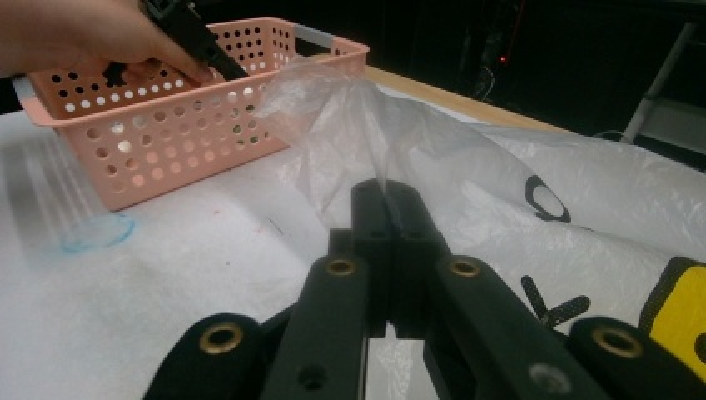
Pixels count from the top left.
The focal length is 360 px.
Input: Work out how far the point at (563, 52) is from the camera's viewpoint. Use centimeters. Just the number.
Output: 153.5
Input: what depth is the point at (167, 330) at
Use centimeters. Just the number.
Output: 20.3
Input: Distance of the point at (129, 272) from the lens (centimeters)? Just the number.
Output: 23.9
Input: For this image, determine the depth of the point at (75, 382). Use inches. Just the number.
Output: 7.1
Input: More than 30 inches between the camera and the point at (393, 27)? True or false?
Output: true
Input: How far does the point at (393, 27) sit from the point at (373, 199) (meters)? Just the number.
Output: 1.478
